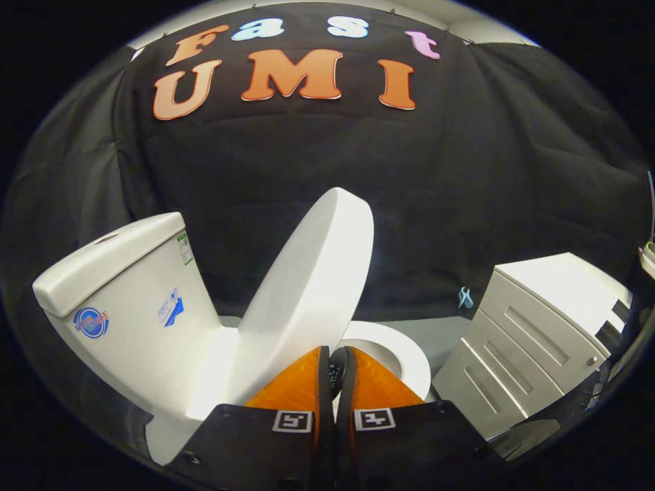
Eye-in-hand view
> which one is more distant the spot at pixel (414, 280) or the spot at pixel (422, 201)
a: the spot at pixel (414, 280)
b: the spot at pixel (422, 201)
a
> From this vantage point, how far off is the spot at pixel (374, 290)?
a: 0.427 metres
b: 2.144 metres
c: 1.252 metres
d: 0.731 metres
c
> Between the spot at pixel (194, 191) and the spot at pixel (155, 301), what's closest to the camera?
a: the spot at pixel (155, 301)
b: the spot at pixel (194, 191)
a
